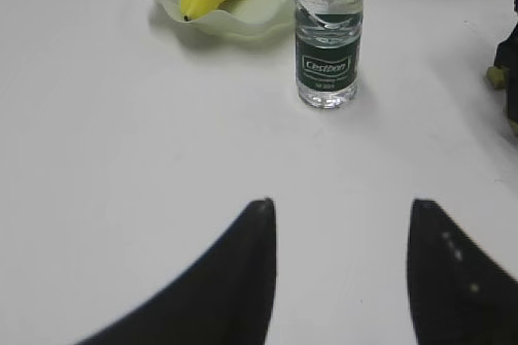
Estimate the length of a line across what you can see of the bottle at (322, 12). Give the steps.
Real span ≈ 5.3 cm
Edge pixels: (296, 12), (361, 12)
Span in pixels = 361 - 296 = 65 px
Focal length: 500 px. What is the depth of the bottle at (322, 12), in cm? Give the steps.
Depth = focal length * real span / span in pixels = 500 * 5.3 / 65 = 40.8 cm
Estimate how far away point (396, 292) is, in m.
0.354
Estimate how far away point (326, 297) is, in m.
0.351
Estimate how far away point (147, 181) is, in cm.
41.4
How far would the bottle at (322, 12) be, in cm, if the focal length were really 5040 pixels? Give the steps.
Depth = focal length * real span / span in pixels = 5040 * 5.3 / 65 = 411.0 cm
